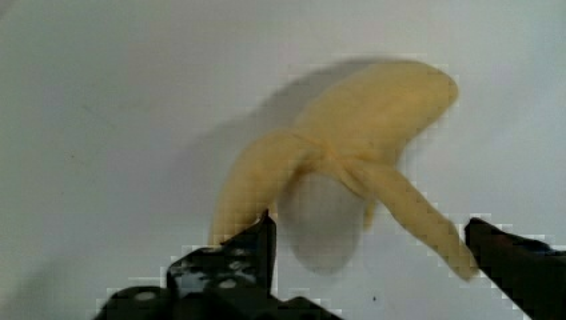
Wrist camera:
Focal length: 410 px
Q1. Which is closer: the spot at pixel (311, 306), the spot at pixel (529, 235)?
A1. spot at pixel (311, 306)

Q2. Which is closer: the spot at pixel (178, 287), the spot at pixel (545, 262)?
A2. spot at pixel (178, 287)

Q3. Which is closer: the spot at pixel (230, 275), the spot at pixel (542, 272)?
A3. spot at pixel (230, 275)

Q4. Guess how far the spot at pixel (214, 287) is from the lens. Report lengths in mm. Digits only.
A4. 99

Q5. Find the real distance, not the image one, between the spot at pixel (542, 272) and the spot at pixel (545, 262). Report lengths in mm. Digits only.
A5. 3

